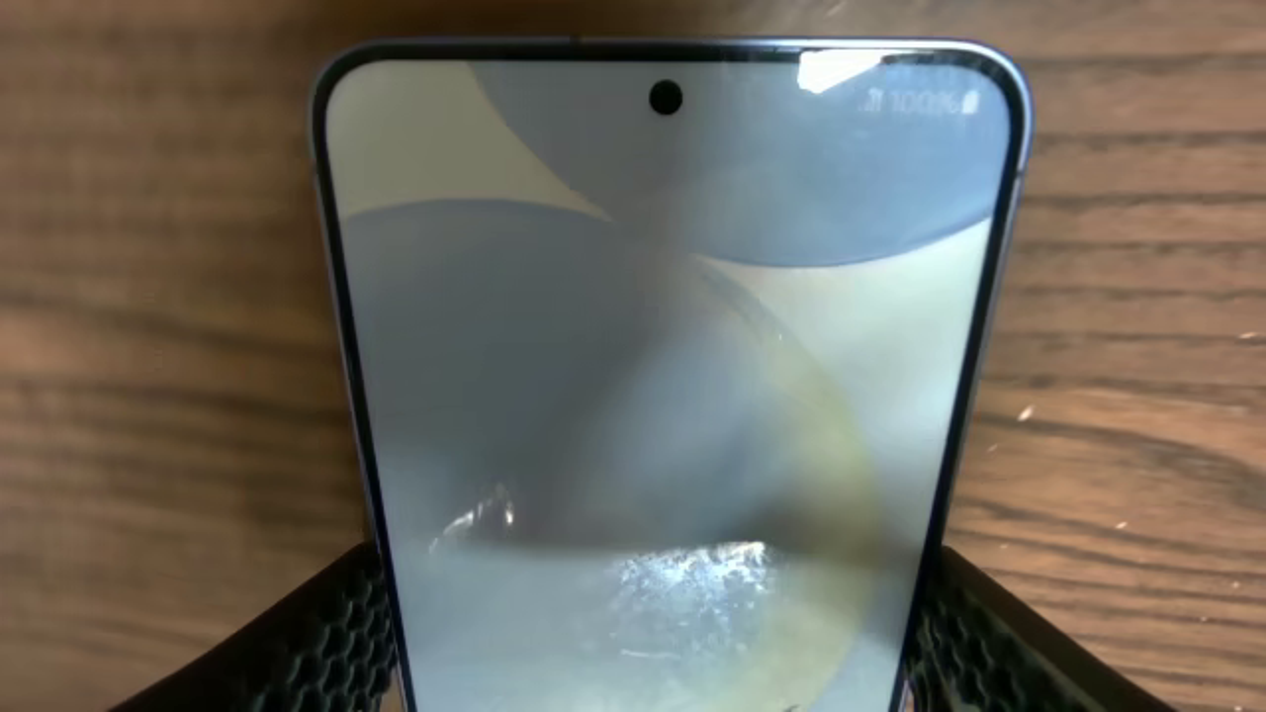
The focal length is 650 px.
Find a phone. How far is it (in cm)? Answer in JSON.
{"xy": [665, 234], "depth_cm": 6.9}
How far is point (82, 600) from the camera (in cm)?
9.9
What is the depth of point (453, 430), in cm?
7.8
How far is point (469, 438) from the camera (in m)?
0.079
